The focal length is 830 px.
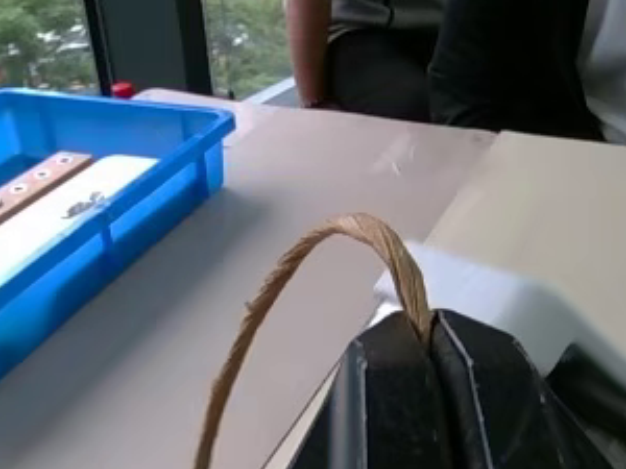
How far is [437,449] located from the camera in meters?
0.067

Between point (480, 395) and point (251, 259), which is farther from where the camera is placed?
point (251, 259)

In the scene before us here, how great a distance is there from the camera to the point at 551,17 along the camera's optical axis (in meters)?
0.885

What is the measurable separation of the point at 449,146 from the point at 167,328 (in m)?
0.335

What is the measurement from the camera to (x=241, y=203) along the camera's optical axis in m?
0.626

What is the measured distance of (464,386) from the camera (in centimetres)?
7.4

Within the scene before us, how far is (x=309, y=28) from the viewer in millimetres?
1252

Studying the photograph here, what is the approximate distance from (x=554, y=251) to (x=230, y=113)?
0.262 metres

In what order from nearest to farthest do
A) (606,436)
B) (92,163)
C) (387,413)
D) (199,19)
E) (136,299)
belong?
(387,413) < (606,436) < (136,299) < (92,163) < (199,19)

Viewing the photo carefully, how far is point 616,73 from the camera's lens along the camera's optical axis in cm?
90.0

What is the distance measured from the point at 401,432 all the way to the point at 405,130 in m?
0.703

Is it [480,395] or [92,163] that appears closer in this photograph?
[480,395]

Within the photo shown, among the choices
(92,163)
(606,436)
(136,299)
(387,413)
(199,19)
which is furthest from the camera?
(199,19)

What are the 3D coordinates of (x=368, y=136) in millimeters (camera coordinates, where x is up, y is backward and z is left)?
(87, -744, -48)

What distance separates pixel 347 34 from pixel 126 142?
695 millimetres

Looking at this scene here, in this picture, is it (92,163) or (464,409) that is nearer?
(464,409)

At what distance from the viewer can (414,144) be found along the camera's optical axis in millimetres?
720

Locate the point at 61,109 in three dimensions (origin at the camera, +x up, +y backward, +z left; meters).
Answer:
(0.101, -0.688, 0.204)

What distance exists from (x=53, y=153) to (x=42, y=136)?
0.016 meters

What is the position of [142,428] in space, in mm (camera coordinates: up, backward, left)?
(-98, -412, 86)

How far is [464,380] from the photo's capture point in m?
0.075

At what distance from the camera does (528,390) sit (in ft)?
0.238

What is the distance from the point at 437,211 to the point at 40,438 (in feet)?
1.035
